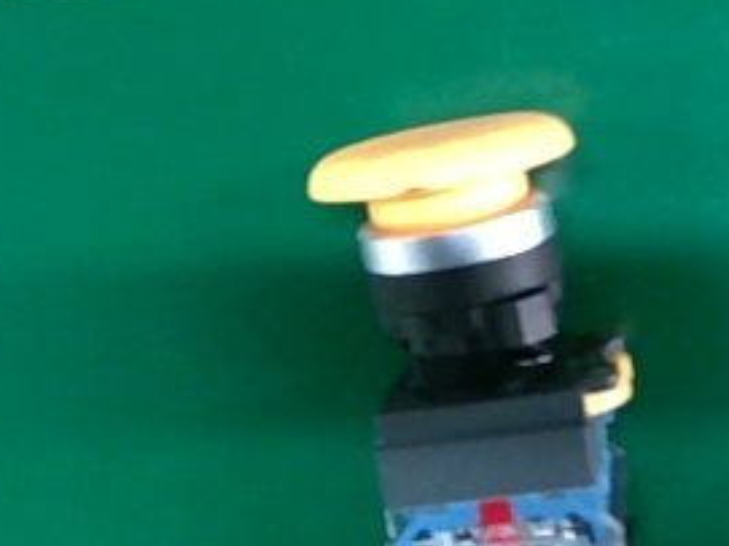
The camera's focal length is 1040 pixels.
distance the button at column 480, row 396 to the spot at pixel column 663, row 262 (inches) = 1.7
the button at column 480, row 396 depth from viewpoint (inches) = 5.7
estimated depth of the spot at pixel column 33, row 49 (inches) = 7.4
range to the spot at pixel column 6, row 520 (inches) = 8.0
